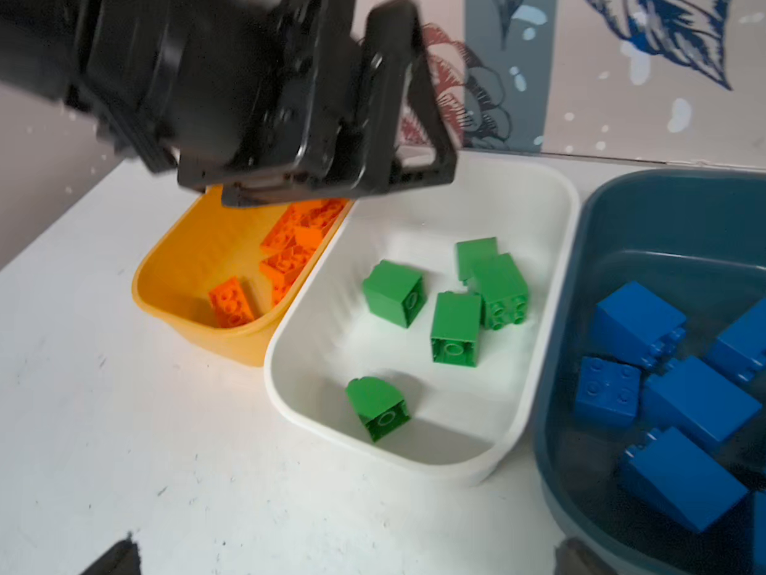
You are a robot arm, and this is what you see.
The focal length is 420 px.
After an up-down flip of the picture, where would the green lego @ (459, 308) sit relative to the blue lego @ (763, 331): right or left?
left

After a left-right mirror of this image, would the blue tub @ (718, 239) sit in the left or right half?
left

If I put my fingers on the left side of the blue lego @ (763, 331), from the camera's view, are they between the blue lego @ (763, 331) and the green lego @ (459, 308)?
yes

Say the blue tub @ (718, 239) is blown leftward. Does it drift toward the middle or the edge of the image?
the middle

